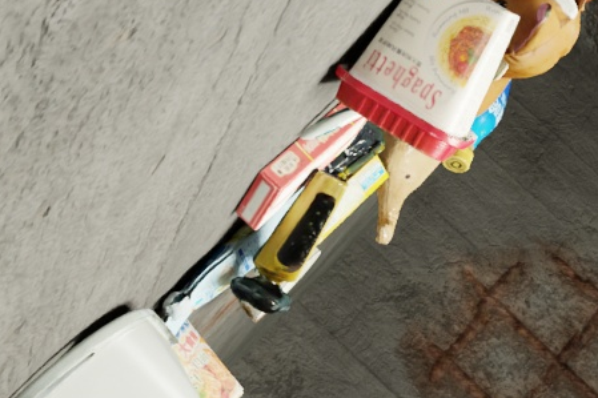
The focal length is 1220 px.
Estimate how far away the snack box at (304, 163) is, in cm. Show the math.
Edges: (238, 219), (354, 111)
Physical span parallel to the image plane ≈ 14.2 cm
Apparent span = √((354 − 238)² + (219 − 111)²) = 158 px
Depth = focal length × physical span / apparent span = 1220 × 14.2 / 158 = 109.6 cm
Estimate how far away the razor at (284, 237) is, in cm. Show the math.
Edges: (345, 181), (247, 313)
Physical span parallel to the image plane ≈ 15.1 cm
Apparent span = √((345 − 247)² + (313 − 181)²) = 164 px
Depth = focal length × physical span / apparent span = 1220 × 15.1 / 164 = 112.3 cm
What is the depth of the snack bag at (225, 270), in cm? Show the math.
Edges: (162, 313), (295, 197)
Physical span parallel to the image plane ≈ 17.1 cm
Apparent span = √((295 − 162)² + (313 − 197)²) = 176 px
Depth = focal length × physical span / apparent span = 1220 × 17.1 / 176 = 118.5 cm
